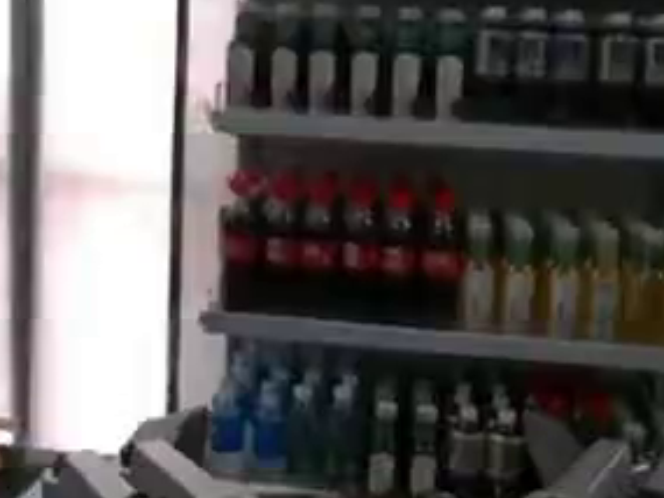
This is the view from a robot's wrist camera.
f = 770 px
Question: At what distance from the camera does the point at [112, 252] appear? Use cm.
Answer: 205.1 centimetres

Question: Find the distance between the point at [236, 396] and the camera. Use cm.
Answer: 145.2 centimetres

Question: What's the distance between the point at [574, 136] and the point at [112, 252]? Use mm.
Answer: 1268 millimetres

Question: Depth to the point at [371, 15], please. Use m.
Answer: 1.347 metres

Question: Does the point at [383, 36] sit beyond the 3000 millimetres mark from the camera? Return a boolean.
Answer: false

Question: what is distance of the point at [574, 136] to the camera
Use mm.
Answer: 1285 millimetres

